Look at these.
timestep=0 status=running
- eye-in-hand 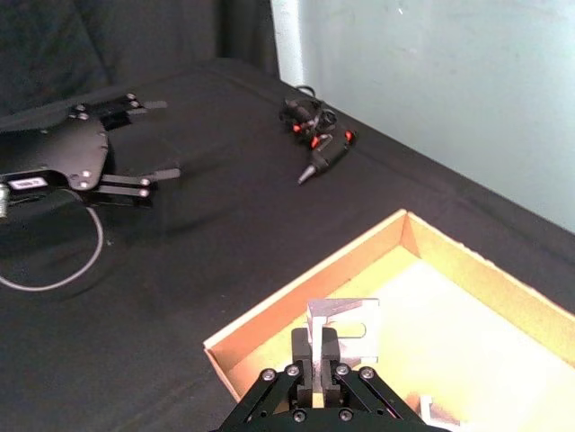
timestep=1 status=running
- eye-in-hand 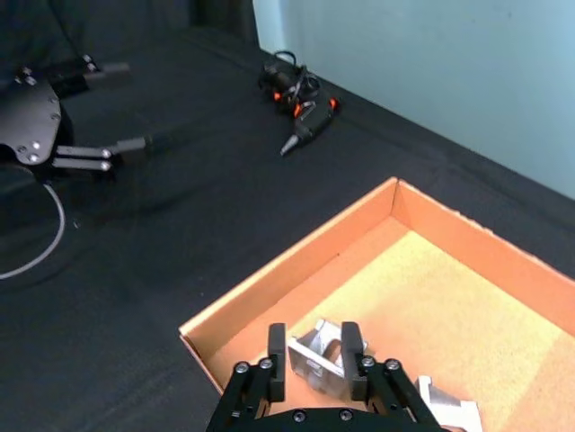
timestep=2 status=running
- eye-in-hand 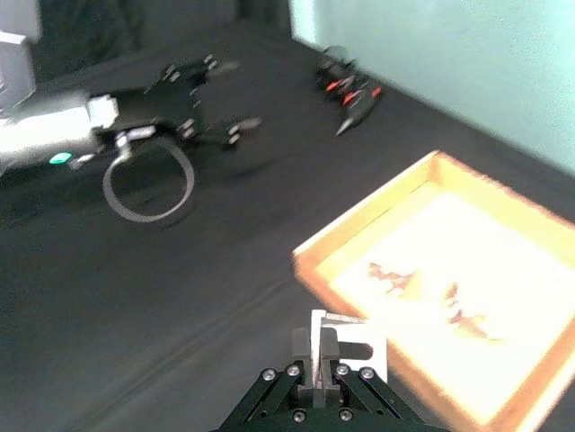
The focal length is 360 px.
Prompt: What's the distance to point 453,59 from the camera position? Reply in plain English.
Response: The distance from the camera to point 453,59 is 74.7 cm.

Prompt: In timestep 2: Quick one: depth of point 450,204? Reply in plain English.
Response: Point 450,204 appears at a camera distance of 38.7 cm.

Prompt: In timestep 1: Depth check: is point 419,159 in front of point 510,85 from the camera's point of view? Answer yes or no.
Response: Yes.

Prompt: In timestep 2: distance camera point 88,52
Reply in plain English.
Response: Point 88,52 has a depth from the camera of 73.3 cm.

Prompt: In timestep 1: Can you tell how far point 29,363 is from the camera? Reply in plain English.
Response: The z-distance from the camera to point 29,363 is 23.5 cm.

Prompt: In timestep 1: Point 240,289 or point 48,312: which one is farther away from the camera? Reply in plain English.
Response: Of point 240,289 and point 48,312, the more distant from the viewpoint is point 48,312.

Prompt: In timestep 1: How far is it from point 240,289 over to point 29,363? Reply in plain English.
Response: The straight-line distance between point 240,289 and point 29,363 is 15.2 cm.

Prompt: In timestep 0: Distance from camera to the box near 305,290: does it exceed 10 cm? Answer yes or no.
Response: Yes.

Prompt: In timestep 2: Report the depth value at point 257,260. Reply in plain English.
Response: Looking through the camera, point 257,260 is about 34.8 cm away.

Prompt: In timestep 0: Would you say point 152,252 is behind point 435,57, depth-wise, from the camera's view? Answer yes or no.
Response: No.

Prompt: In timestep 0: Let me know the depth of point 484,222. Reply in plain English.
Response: Relative to the camera, point 484,222 sits at a depth of 35.3 cm.

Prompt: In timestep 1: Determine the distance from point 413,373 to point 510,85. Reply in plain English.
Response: The segment joining point 413,373 and point 510,85 has a length of 54.6 cm.

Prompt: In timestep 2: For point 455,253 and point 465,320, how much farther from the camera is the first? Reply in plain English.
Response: Behind point 465,320, at a greater camera distance, sits point 455,253, by 4.9 cm.

